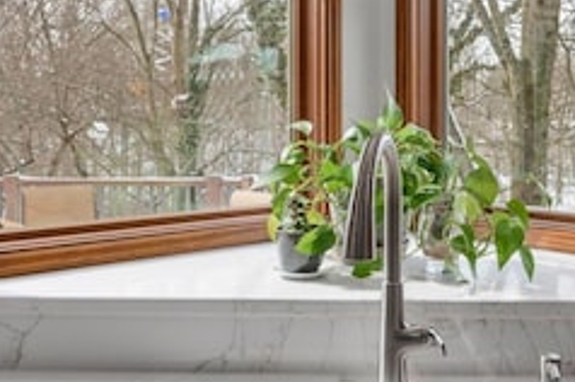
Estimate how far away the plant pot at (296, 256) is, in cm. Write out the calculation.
Edge pixels: (299, 231), (299, 277)
Actual size ~ 9.3 cm
Apparent size = 277 - 231 = 46 px
Focal length ~ 790 px
Distance from the camera = focal length * actual size / apparent size = 790 * 9.3 / 46 = 159.7 cm
